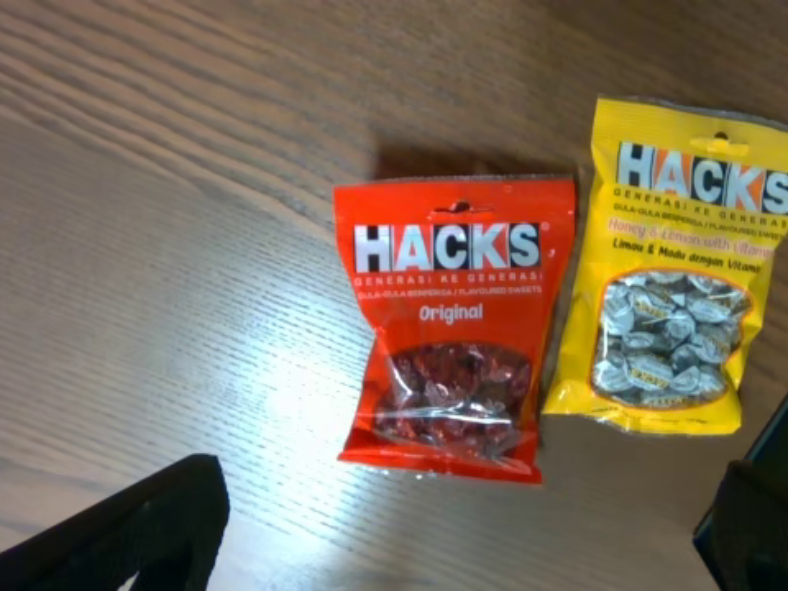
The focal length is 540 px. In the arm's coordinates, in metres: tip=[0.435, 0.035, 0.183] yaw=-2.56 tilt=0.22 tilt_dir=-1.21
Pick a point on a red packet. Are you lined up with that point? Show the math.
Red packet: pixel (453, 245)
Spot straight below the gripper: (448, 284)
Error right in the picture ≈ 0.003 m
Error up in the picture ≈ 0.018 m
Picture right, in the arm's axes = (cos(yaw), sin(yaw)) = (cos(-2.56), sin(-2.56)) = (-0.836, -0.549)
Picture up, in the arm's axes = (-sin(yaw), cos(yaw)) = (0.549, -0.836)
Move = error right · picture right + error up · picture up = 0.003 · (-0.836, -0.549) + 0.018 · (0.549, -0.836) = (0.007, -0.017) m
Target = tip + move = (0.435, 0.035) + (0.007, -0.017) = (0.442, 0.018) m
Length of the move = √(0.007² + (-0.017)²) = 0.018 m
Lined up (within 0.02 m)? 0.018 < 0.02, so yes
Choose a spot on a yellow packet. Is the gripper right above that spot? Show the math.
Yellow packet: pixel (705, 187)
Spot straight below the gripper: (448, 284)
Error right in the picture ≈ 0.123 m
Error up in the picture ≈ 0.046 m
Picture right, in the arm's axes = (cos(yaw), sin(yaw)) = (cos(-2.56), sin(-2.56)) = (-0.836, -0.549)
Picture up, in the arm's axes = (-sin(yaw), cos(yaw)) = (0.549, -0.836)
Move = error right · picture right + error up · picture up = 0.123 · (-0.836, -0.549) + 0.046 · (0.549, -0.836) = (-0.078, -0.106) m
Target = tip + move = (0.435, 0.035) + (-0.078, -0.106) = (0.357, -0.071) m
Length of the move = √((-0.078)² + (-0.106)²) = 0.132 m
Lined up (within 0.02 m)? 0.132 ≥ 0.02, so no
